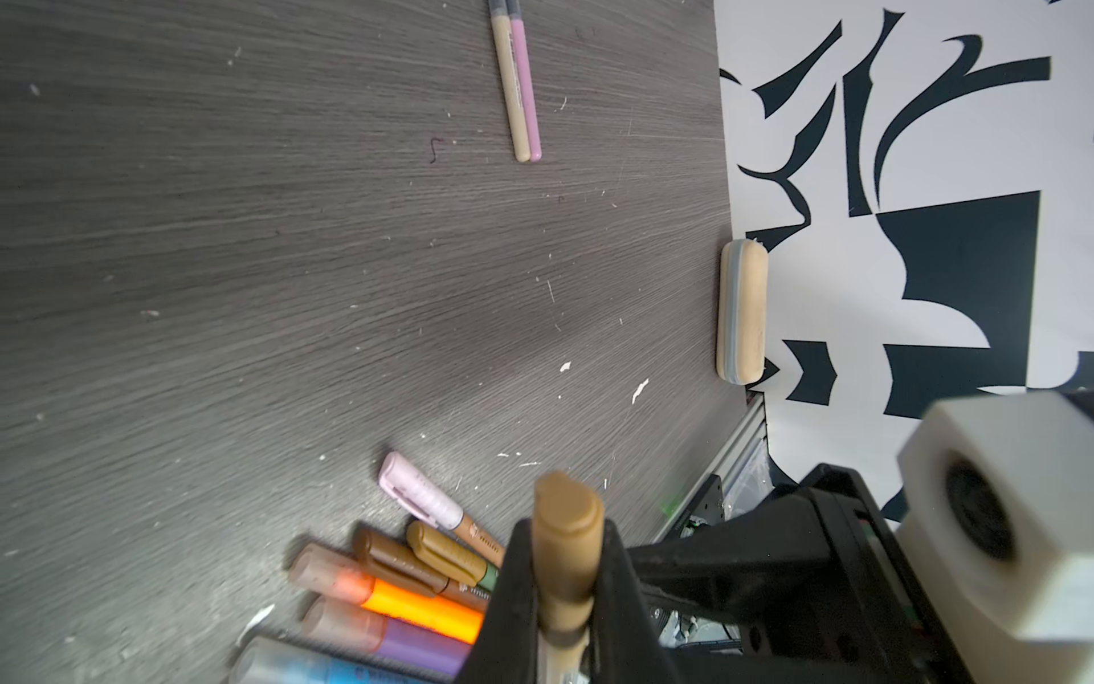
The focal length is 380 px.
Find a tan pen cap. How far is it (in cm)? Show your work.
Pixel: (567, 509)
Endpoints: (532, 550), (599, 556)
Apparent size = sqrt((599 - 532)^2 + (556 - 550)^2) = 67 px
Real size: about 1.2 cm
Depth = focal length * real size / apparent size = 380 * 1.2 / 67 = 6.8 cm
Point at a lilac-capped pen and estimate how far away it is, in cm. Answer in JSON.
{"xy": [530, 110], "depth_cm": 25.8}
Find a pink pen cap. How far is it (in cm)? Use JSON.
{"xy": [404, 483], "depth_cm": 19.8}
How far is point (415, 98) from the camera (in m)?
0.211
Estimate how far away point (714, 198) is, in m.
0.503
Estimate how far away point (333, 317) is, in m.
0.184
